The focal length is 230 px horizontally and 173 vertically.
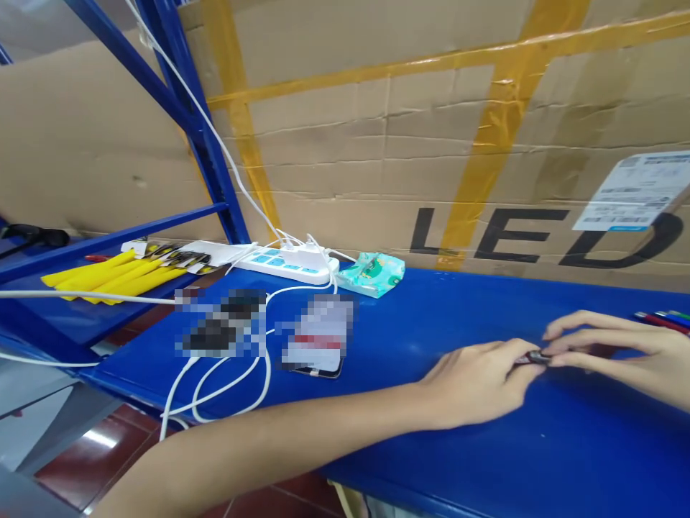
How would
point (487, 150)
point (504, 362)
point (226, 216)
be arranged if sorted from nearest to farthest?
point (504, 362) → point (487, 150) → point (226, 216)

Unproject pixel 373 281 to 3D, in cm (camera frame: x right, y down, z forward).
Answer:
(4.8, 5.3, 41.0)

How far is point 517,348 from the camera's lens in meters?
0.237

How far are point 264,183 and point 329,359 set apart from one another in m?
0.418

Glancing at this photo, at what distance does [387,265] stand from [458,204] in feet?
0.584

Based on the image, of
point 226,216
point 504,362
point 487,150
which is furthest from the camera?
point 226,216

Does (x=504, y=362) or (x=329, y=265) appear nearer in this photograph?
(x=504, y=362)

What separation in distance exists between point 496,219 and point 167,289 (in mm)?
624

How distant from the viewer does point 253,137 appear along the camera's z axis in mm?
375

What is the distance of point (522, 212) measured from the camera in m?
0.393

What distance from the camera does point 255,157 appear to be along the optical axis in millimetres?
399

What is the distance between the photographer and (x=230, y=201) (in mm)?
453

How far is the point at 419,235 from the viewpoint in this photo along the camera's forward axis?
0.456m

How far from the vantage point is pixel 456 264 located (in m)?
0.480

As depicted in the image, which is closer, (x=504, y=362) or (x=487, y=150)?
(x=504, y=362)

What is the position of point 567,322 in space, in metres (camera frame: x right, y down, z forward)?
(0.209, 0.080, 0.247)

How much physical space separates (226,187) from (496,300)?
603mm

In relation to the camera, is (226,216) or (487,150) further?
(226,216)

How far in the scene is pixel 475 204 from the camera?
39.8cm

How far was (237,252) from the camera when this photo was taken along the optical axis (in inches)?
19.04

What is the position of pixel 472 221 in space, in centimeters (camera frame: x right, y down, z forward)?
(21.1, -8.3, 41.9)

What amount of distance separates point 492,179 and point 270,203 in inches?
15.10

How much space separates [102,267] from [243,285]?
0.907 feet
